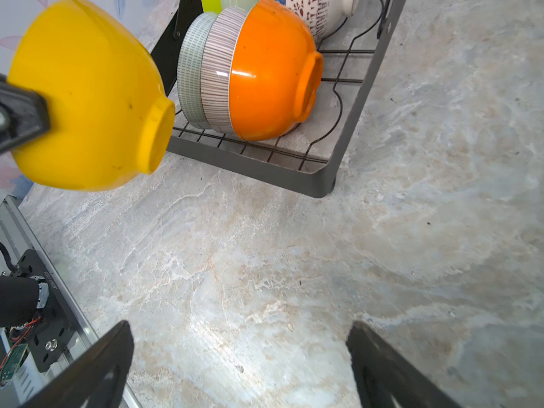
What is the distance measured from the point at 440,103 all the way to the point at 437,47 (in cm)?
6.8

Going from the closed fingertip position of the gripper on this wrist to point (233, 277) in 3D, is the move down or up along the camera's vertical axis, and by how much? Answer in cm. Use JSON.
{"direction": "down", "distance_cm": 2.5}

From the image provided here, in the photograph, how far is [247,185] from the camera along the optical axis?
0.279 m

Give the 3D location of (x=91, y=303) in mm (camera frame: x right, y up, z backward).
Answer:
(-249, -128, -286)

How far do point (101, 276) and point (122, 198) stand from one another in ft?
0.369

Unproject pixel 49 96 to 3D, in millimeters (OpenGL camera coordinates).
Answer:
(-109, 49, -99)

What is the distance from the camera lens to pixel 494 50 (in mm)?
250

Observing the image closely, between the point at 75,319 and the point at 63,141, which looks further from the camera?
the point at 75,319

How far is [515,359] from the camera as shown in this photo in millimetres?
177

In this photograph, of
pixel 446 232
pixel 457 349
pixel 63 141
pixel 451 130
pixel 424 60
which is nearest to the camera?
pixel 63 141

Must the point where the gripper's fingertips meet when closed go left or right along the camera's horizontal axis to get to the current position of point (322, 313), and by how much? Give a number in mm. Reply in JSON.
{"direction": "right", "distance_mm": 56}

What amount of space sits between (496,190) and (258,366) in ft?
0.803

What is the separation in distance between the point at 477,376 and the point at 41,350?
0.468m

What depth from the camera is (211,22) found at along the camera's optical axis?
208 millimetres

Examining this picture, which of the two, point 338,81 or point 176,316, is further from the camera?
point 338,81

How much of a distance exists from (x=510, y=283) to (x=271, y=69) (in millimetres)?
235

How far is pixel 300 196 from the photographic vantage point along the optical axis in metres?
0.255

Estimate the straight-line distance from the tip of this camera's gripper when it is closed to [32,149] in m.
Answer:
0.135

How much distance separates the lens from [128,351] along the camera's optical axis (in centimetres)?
7.9

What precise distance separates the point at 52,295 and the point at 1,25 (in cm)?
49.2

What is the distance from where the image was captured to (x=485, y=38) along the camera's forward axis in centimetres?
25.6

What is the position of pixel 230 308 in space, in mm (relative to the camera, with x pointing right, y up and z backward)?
(-45, -102, -235)

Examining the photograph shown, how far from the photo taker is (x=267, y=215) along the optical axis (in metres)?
0.259

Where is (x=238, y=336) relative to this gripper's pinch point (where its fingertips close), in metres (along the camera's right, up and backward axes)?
(-0.022, -0.072, -0.130)

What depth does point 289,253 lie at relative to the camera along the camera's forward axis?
0.780 feet

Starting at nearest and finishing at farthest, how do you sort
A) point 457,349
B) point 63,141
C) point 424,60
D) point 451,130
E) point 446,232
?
point 63,141
point 457,349
point 446,232
point 451,130
point 424,60
